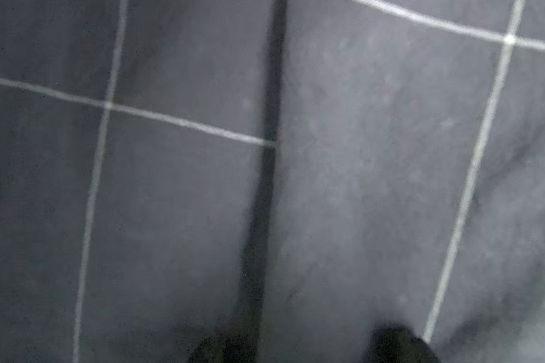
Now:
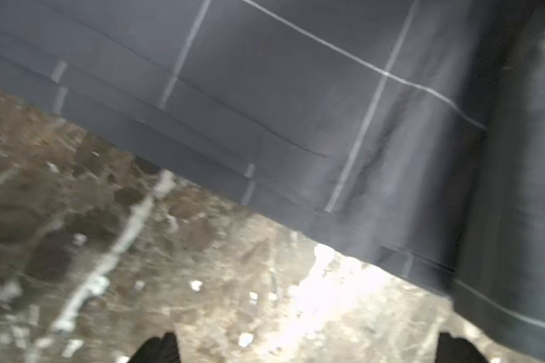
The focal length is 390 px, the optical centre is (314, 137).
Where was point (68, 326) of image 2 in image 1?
out of view
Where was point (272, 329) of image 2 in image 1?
out of view
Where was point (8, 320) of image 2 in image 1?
out of view
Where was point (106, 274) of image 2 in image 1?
out of view
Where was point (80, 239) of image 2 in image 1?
out of view
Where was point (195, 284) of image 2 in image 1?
out of view
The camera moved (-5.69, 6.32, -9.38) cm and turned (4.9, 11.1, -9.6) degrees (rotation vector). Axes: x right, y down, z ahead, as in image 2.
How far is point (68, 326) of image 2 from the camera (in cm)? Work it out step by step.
Same point in image 1: out of view, so can't triangulate
Depth ≈ 16.7 cm
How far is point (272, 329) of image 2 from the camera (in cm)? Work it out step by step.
Same point in image 1: out of view, so can't triangulate
Depth ≈ 18.1 cm
